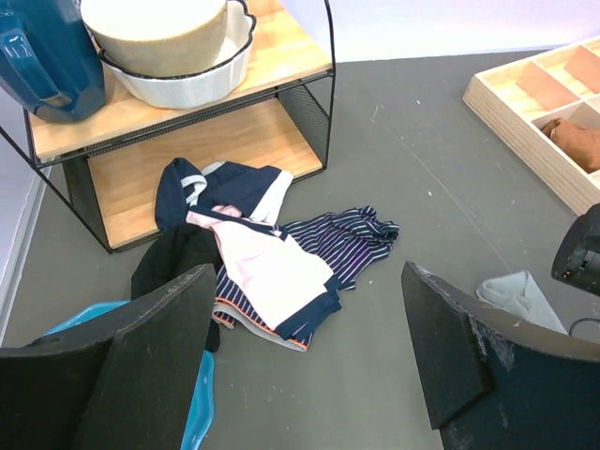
fingertips—the navy striped garment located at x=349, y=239 distance? Use cm. Just the number. -> 29.0
